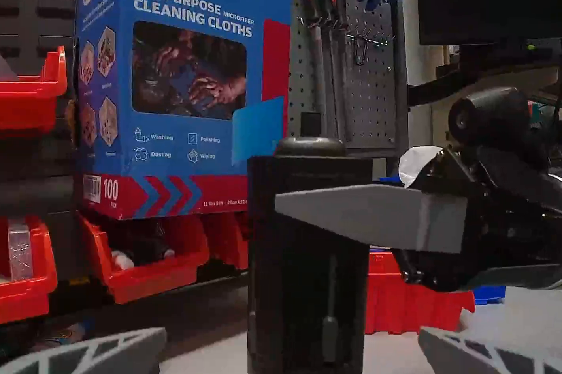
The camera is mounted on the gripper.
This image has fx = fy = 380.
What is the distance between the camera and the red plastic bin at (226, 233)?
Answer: 41.7 centimetres.
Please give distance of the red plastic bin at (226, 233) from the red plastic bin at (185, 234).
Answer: 4.6 centimetres.
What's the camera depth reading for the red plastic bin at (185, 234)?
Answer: 39.4 centimetres.
